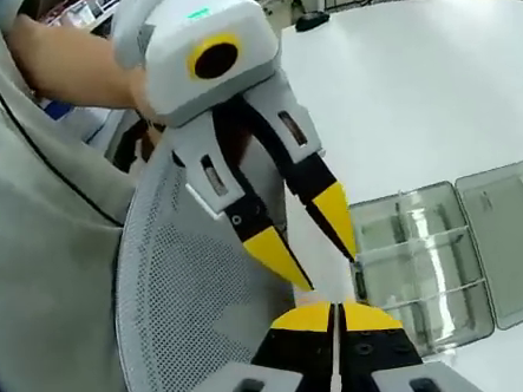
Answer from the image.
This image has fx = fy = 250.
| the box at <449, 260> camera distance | 0.200 meters |
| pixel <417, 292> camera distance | 0.205 meters |
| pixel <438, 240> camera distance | 0.215 meters |
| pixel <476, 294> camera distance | 0.157 meters |
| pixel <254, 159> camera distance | 0.351 meters |
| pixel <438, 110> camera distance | 0.281 meters |
